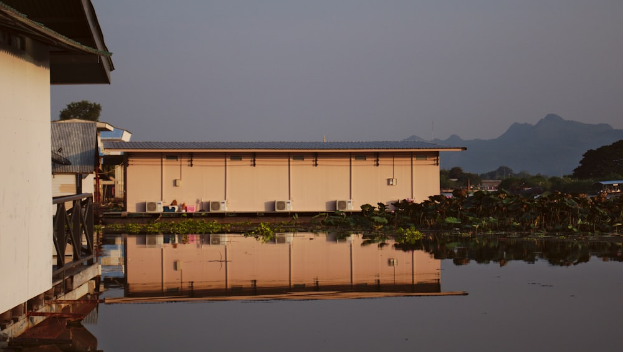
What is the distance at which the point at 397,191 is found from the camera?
1171 inches

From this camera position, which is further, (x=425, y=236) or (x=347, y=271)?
(x=425, y=236)

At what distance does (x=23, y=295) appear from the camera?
7.62 meters

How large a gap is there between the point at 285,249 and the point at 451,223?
9.18 m

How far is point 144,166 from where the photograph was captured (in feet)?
94.0

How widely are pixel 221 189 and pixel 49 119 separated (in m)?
20.6

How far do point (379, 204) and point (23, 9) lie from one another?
18.4 meters

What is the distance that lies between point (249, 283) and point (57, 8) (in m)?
5.33

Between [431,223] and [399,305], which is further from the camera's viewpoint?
[431,223]

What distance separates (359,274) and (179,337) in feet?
18.0

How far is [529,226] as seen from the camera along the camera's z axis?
22766 mm

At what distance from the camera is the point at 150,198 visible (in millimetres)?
28609

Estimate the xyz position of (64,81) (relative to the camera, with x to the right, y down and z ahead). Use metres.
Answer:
(-4.32, -1.65, 11.97)

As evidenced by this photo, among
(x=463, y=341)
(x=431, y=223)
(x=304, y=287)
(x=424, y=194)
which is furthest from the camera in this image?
(x=424, y=194)

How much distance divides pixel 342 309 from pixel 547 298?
320 centimetres

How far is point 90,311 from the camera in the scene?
8539 millimetres

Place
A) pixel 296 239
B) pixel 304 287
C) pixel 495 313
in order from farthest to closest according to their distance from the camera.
pixel 296 239 → pixel 304 287 → pixel 495 313

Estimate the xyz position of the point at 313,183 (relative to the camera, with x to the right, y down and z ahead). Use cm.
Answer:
(7, 34, 2955)

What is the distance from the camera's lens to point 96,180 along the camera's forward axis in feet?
106

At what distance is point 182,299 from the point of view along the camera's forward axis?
10148mm

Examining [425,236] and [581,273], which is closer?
[581,273]

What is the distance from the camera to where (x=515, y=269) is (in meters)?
13.4

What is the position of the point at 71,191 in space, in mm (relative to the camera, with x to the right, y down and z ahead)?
(-10515, 668, 29938)
